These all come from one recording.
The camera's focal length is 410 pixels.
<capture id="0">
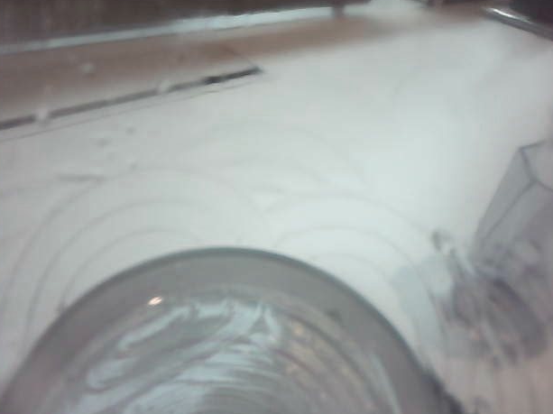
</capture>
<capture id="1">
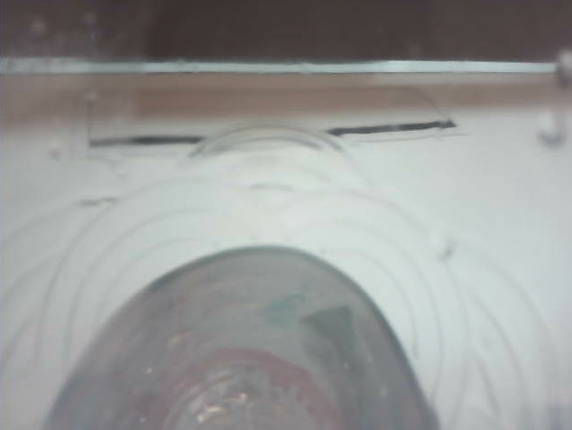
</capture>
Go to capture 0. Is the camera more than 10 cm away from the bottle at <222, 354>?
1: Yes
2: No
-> 1
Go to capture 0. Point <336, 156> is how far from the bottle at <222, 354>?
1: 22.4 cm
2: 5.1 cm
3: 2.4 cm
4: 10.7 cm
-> 1
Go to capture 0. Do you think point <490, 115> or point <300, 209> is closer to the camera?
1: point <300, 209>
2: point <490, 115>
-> 1
